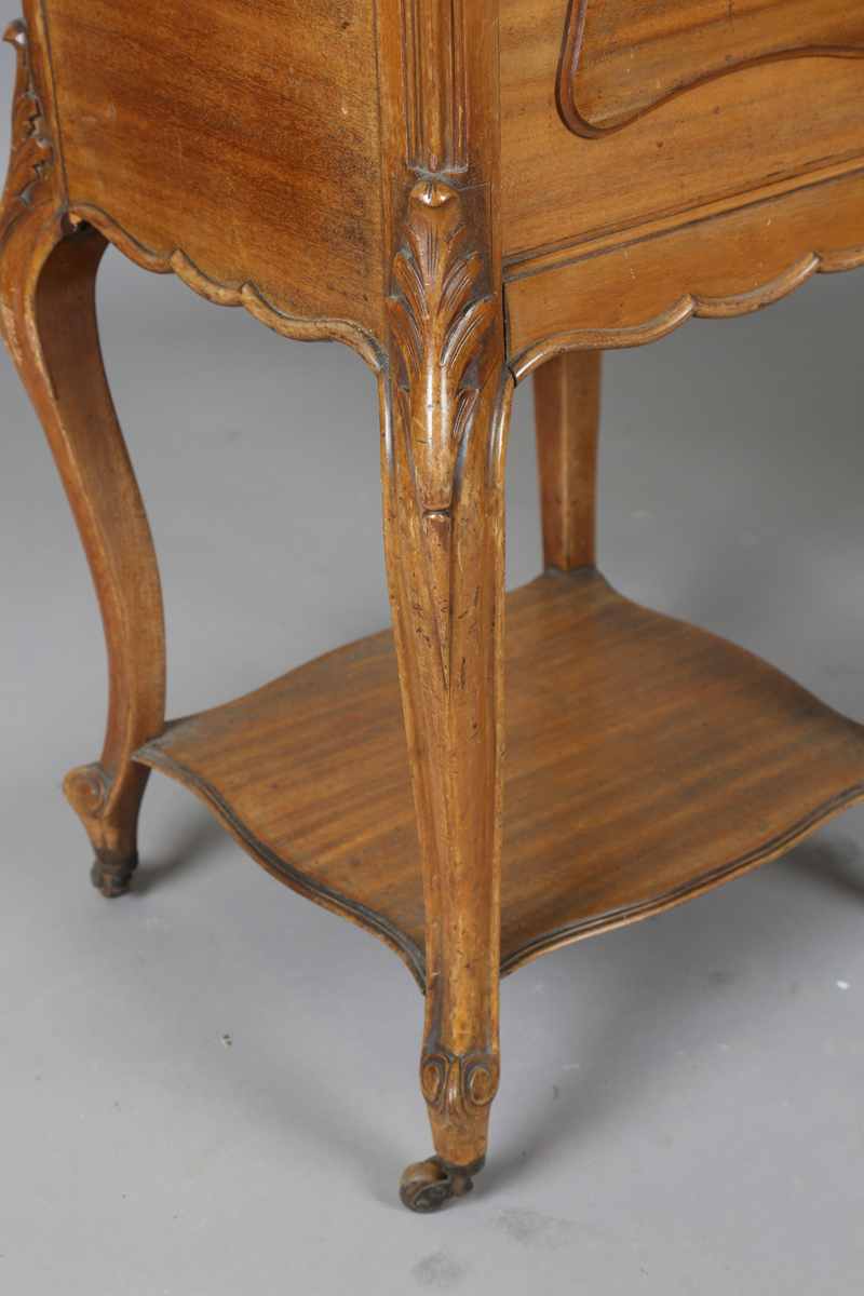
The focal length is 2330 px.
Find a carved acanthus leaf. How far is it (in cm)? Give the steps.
Pixel: (437, 369)
Edges: (434, 179), (446, 685)
Size in the image = √((446 − 434)² + (685 − 179)²) = 506 px
Physical size ≈ 19.8 cm
Depth = focal length × physical size ÷ size in the image = 2330 × 19.8 ÷ 506 = 91.2 cm
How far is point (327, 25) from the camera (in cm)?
91.8
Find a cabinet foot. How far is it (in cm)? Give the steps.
Pixel: (434, 1185)
Edges: (400, 1193), (482, 1166)
Size in the image = √((482 − 400)² + (1193 − 1166)²) = 86 px
Physical size ≈ 4.0 cm
Depth = focal length × physical size ÷ size in the image = 2330 × 4.0 ÷ 86 = 108.4 cm
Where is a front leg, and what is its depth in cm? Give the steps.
Pixel: (453, 653)
Edges: (444, 187), (460, 1190)
Size in the image = √((460 − 444)² + (1190 − 187)²) = 1003 px
Physical size ≈ 41.2 cm
Depth = focal length × physical size ÷ size in the image = 2330 × 41.2 ÷ 1003 = 95.7 cm
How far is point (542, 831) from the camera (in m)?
1.176
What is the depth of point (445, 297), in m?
0.907
